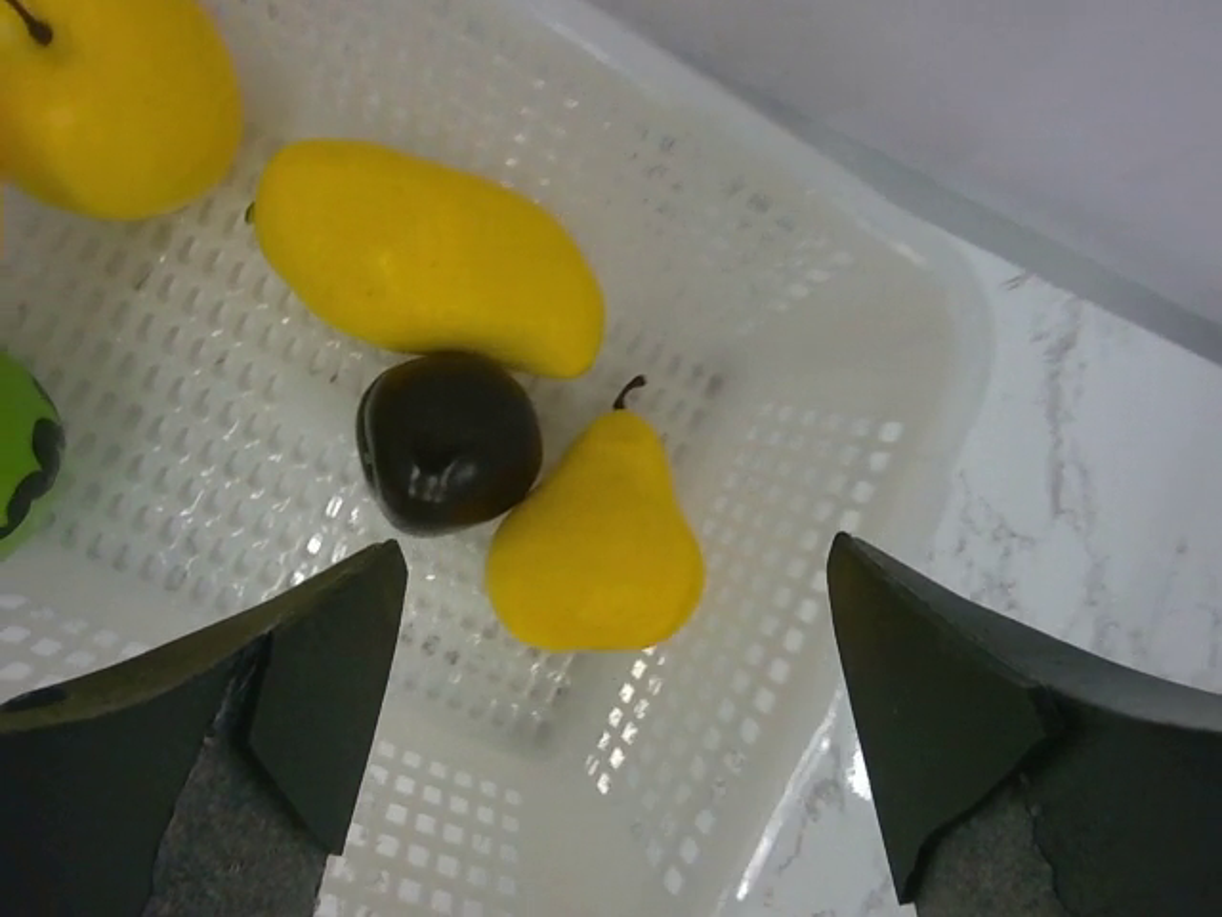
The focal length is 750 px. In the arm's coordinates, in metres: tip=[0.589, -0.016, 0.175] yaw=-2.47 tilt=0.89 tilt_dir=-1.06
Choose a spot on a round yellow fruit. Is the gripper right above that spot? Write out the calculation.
Round yellow fruit: at (105, 86)
Spot straight below the gripper: (558, 515)
Gap right in the image ≈ -0.125 m
Gap up in the image ≈ 0.121 m
Image right, in the arm's axes = (cos(yaw), sin(yaw)) = (cos(-2.47), sin(-2.47)) = (-0.783, -0.622)
Image up, in the arm's axes = (-sin(yaw), cos(yaw)) = (0.622, -0.783)
Move = gap right × image right + gap up × image up = -0.125 × (-0.783, -0.622) + 0.121 × (0.622, -0.783) = (0.173, -0.017) m
Goal = tip + move = (0.589, -0.016) + (0.173, -0.017) = (0.762, -0.033) m
Distance to move = √(0.173² + (-0.017)²) = 0.174 m
Lined up (within 0.02 m)? 0.174 ≥ 0.02, so no
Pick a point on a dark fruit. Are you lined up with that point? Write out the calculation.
Dark fruit: at (449, 440)
Spot straight below the gripper: (558, 515)
Gap right in the image ≈ -0.035 m
Gap up in the image ≈ 0.025 m
Image right, in the arm's axes = (cos(yaw), sin(yaw)) = (cos(-2.47), sin(-2.47)) = (-0.783, -0.622)
Image up, in the arm's axes = (-sin(yaw), cos(yaw)) = (0.622, -0.783)
Move = gap right × image right + gap up × image up = -0.035 × (-0.783, -0.622) + 0.025 × (0.622, -0.783) = (0.043, 0.002) m
Goal = tip + move = (0.589, -0.016) + (0.043, 0.002) = (0.632, -0.014) m
Distance to move = √(0.043² + 0.002²) = 0.043 m
Lined up (within 0.02 m)? 0.043 ≥ 0.02, so no
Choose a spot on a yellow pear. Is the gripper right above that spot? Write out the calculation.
Yellow pear: at (594, 554)
Spot straight below the gripper: (558, 515)
Gap right in the image ≈ 0.011 m
Gap up in the image ≈ -0.012 m
Image right, in the arm's axes = (cos(yaw), sin(yaw)) = (cos(-2.47), sin(-2.47)) = (-0.783, -0.622)
Image up, in the arm's axes = (-sin(yaw), cos(yaw)) = (0.622, -0.783)
Move = gap right × image right + gap up × image up = 0.011 × (-0.783, -0.622) + (-0.012) × (0.622, -0.783) = (-0.016, 0.003) m
Goal = tip + move = (0.589, -0.016) + (-0.016, 0.003) = (0.573, -0.013) m
Distance to move = √((-0.016)² + 0.003²) = 0.016 m
Lined up (within 0.02 m)? 0.016 < 0.02, so yes
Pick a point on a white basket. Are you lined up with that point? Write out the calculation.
White basket: at (839, 383)
Spot straight below the gripper: (558, 515)
Gap right in the image ≈ 0.102 m
Gap up in the image ≈ 0.046 m
Image right, in the arm's axes = (cos(yaw), sin(yaw)) = (cos(-2.47), sin(-2.47)) = (-0.783, -0.622)
Image up, in the arm's axes = (-sin(yaw), cos(yaw)) = (0.622, -0.783)
Move = gap right × image right + gap up × image up = 0.102 × (-0.783, -0.622) + 0.046 × (0.622, -0.783) = (-0.051, -0.099) m
Goal = tip + move = (0.589, -0.016) + (-0.051, -0.099) = (0.538, -0.115) m
Distance to move = √((-0.051)² + (-0.099)²) = 0.111 m
Lined up (within 0.02 m)? 0.111 ≥ 0.02, so no
